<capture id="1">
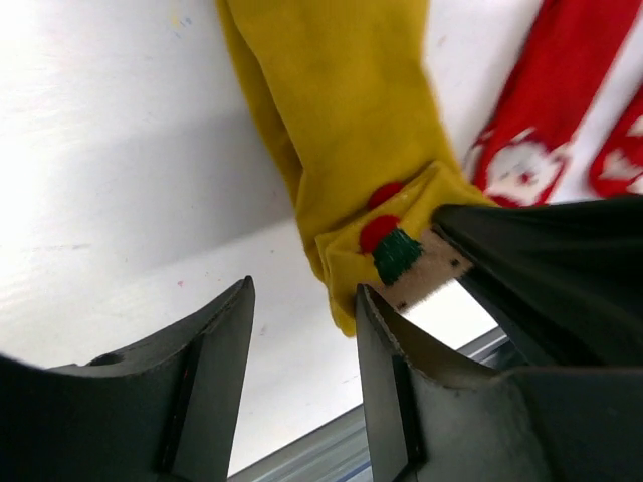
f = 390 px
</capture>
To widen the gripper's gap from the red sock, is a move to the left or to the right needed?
Left.

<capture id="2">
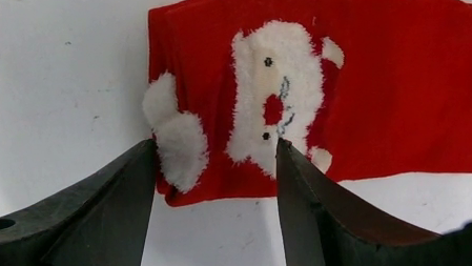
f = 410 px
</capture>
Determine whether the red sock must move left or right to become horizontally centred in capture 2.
Left.

